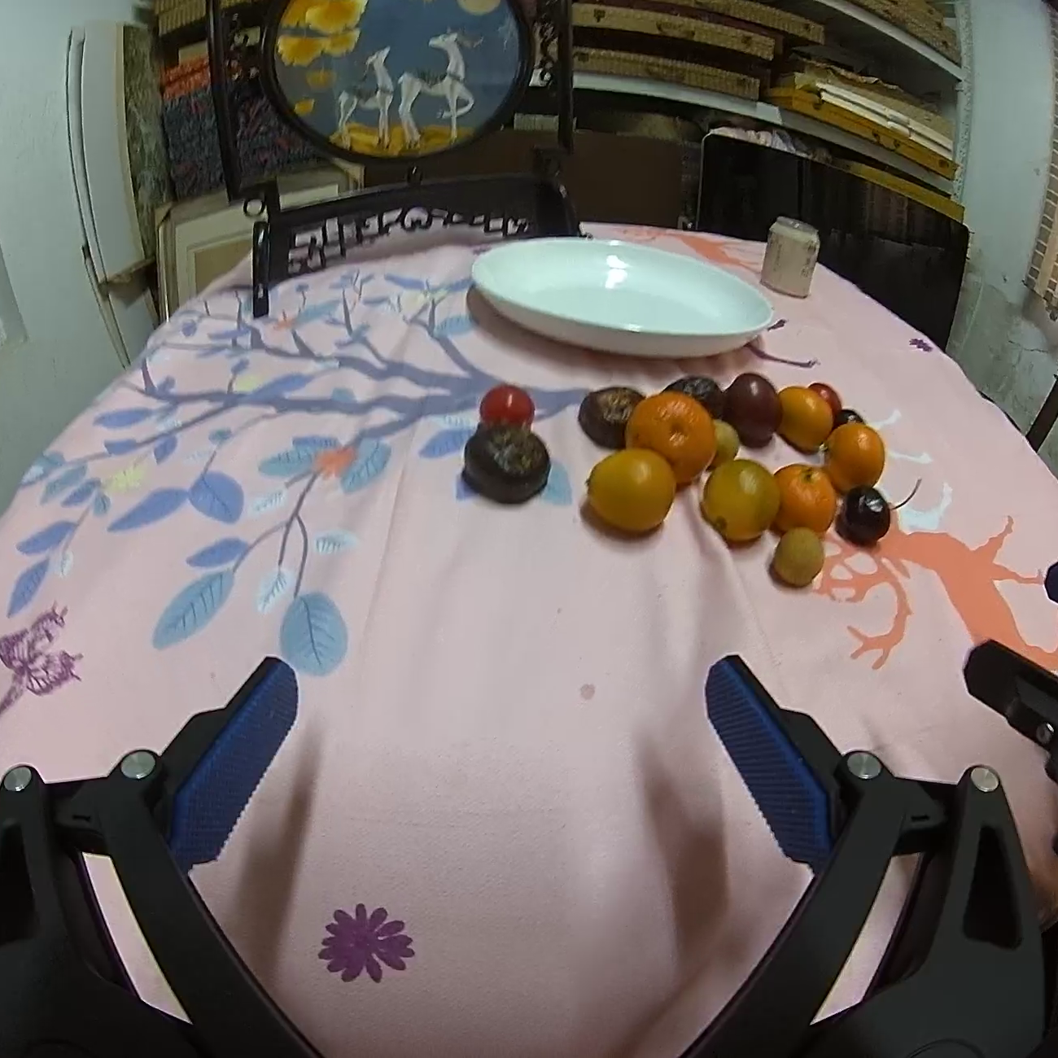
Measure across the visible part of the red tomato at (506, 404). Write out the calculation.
Real size ≈ 2.8 cm
Edges: (480, 404), (534, 405)
Apparent size = √((534 − 480)² + (405 − 404)²) = 54 px
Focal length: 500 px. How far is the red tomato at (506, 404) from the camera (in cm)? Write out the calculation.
Depth = focal length × real size / apparent size = 500 × 2.8 / 54 = 25.9 cm
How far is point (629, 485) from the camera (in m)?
0.205
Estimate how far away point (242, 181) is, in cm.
38.3
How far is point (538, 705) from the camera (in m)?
0.162
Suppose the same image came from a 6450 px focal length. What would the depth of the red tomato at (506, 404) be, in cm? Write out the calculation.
Depth = focal length × real size / apparent size = 6450 × 2.8 / 54 = 334.4 cm
